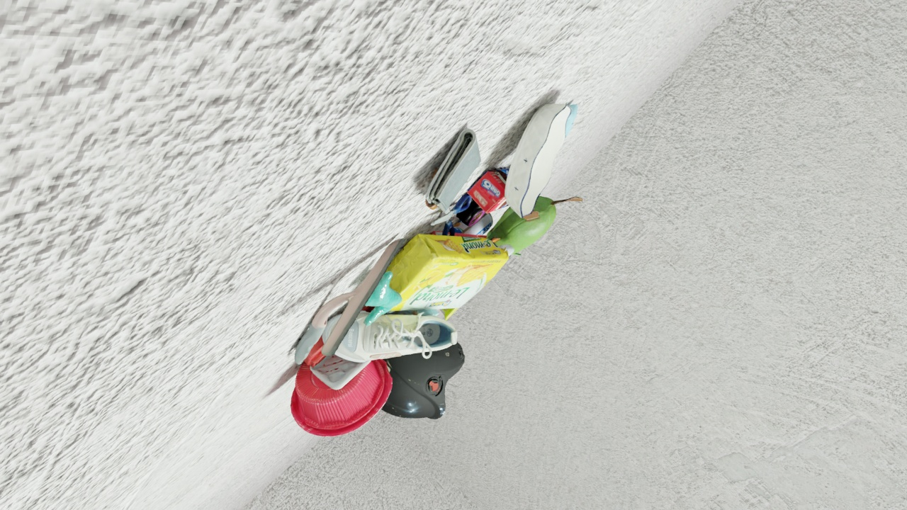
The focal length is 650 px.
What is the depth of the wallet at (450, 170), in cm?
85.7
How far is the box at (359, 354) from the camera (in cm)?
115.7
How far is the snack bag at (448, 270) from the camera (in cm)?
114.2
